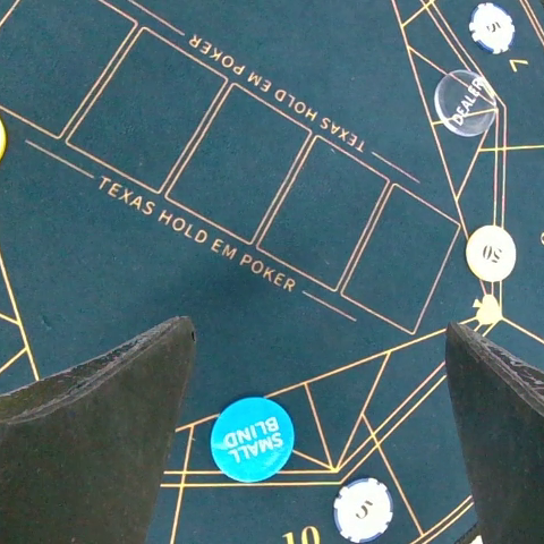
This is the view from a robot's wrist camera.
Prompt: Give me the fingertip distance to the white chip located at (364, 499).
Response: 210 mm, roughly.

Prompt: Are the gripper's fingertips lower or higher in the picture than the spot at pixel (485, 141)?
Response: The gripper's fingertips are lower in the picture.

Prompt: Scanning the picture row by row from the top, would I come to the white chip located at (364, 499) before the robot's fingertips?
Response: No.

